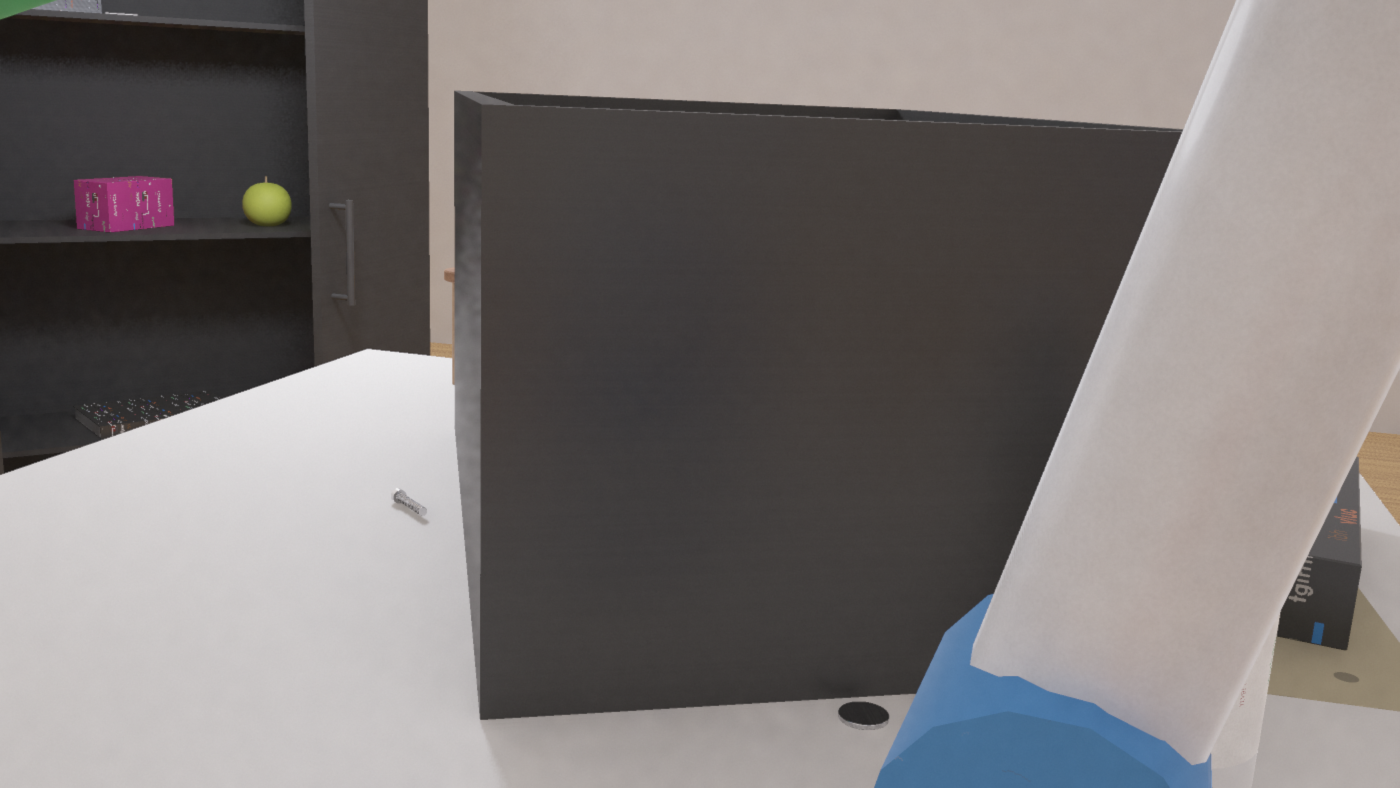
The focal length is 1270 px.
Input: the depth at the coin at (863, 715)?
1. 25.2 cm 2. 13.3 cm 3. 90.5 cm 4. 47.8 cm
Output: 4
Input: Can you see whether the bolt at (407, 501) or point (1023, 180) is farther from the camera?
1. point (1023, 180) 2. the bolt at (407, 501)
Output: 2
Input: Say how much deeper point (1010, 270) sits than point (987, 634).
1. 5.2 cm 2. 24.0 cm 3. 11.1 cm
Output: 2
